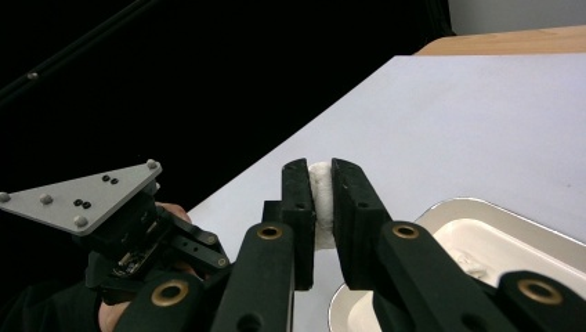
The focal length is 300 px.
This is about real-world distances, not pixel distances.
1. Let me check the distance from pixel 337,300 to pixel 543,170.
Around 0.191 m, point to point.
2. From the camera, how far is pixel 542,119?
Maybe 0.274 m.
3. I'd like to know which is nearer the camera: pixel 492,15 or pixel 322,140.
Should be pixel 322,140.
